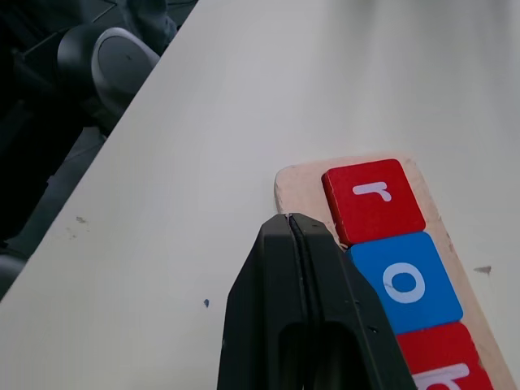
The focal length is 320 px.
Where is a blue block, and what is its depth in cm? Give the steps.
Pixel: (401, 266)
Opposite edges: (387, 239), (425, 327)
Apparent span = √((425 - 387)² + (327 - 239)²) = 96 px
Real span ≈ 3.1 cm
Distance from the camera = focal length × real span / apparent span = 320 × 3.1 / 96 = 10.3 cm
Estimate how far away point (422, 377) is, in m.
0.098
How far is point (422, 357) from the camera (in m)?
0.101
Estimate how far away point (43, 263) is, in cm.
13.6
